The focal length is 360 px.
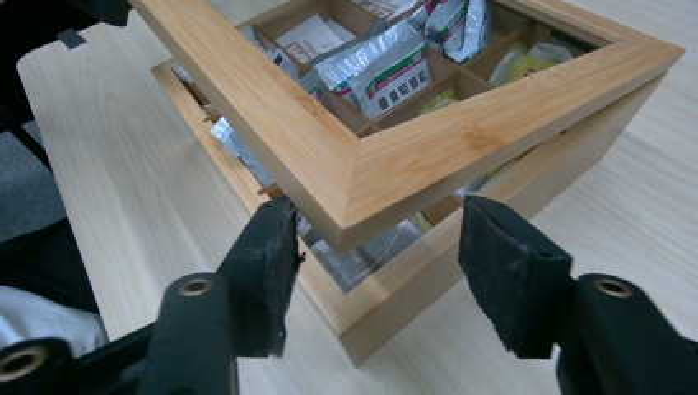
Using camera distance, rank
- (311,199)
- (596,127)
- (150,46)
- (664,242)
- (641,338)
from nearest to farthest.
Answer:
(641,338) < (311,199) < (596,127) < (664,242) < (150,46)

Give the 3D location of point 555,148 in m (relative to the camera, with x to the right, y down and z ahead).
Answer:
(0.105, -0.024, 0.180)

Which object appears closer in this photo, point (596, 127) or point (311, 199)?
point (311, 199)

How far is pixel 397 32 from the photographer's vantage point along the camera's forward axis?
22.3 cm

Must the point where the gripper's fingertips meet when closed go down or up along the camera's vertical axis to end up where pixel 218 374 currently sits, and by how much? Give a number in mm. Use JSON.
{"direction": "down", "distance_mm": 17}

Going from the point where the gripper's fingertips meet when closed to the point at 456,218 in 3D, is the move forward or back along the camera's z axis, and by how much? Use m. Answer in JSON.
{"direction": "forward", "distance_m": 0.047}

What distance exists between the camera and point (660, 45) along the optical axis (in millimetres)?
196

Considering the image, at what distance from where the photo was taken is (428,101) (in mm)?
214

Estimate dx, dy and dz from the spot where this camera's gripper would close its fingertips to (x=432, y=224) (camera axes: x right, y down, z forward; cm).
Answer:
(3.7, 0.9, 8.4)

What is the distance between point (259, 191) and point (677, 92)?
1.110ft

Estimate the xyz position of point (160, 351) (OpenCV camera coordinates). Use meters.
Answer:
(-0.027, 0.022, 0.050)

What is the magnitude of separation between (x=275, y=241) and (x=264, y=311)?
0.014m

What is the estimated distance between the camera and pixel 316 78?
21.3 cm

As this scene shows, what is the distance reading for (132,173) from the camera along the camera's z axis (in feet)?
0.974

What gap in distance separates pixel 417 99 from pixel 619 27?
0.127 metres

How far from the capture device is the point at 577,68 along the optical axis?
17.2 centimetres

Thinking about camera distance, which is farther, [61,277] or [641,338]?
[61,277]

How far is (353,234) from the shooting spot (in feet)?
0.280

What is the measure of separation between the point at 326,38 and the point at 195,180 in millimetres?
154

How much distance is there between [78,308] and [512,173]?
0.352m

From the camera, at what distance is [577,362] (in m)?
0.064

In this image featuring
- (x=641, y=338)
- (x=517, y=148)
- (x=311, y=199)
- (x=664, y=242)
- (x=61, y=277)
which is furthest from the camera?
(x=61, y=277)

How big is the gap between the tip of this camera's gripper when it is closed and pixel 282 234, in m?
0.040

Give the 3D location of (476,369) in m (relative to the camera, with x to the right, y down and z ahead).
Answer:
(0.069, 0.093, 0.191)

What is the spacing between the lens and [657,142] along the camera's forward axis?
0.262 metres

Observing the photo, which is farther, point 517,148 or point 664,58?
point 664,58

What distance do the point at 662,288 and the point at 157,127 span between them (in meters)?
0.394
